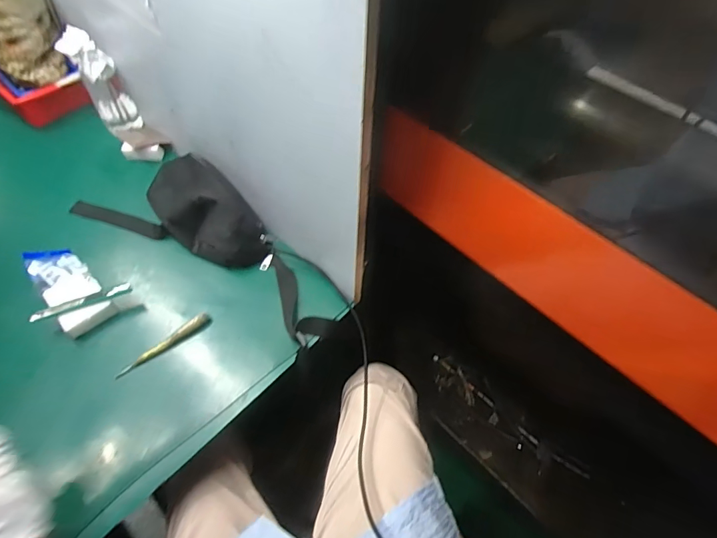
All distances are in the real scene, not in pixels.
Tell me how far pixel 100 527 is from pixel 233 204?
482 millimetres

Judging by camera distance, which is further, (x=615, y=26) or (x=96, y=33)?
(x=615, y=26)

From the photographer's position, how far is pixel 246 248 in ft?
2.414

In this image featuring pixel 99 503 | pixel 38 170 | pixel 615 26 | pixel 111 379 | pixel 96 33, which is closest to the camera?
pixel 99 503

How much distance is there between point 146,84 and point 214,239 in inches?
14.42

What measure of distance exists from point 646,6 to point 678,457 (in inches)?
45.84

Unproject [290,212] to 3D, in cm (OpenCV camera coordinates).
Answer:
(-11.7, -9.8, 72.8)

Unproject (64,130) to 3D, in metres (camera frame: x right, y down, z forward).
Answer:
(-0.724, -0.341, 1.050)

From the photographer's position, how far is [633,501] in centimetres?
103.1

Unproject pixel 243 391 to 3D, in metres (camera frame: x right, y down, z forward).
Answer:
(-0.169, 0.181, 0.625)

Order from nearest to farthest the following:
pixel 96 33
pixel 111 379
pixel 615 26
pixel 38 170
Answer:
pixel 111 379
pixel 96 33
pixel 38 170
pixel 615 26

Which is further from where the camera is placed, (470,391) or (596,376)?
(470,391)

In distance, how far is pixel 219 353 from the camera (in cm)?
66.5

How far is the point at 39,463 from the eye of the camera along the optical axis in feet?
1.943

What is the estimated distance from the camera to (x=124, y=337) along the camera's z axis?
674mm

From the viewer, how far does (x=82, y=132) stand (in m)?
1.078

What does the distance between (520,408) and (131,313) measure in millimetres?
998

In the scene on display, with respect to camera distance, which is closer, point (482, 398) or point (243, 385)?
point (243, 385)

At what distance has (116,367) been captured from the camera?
25.46 inches

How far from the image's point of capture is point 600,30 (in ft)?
4.035

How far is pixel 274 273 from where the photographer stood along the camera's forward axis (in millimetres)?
743

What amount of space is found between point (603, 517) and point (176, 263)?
45.55 inches

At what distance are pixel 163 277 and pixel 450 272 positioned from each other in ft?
2.467
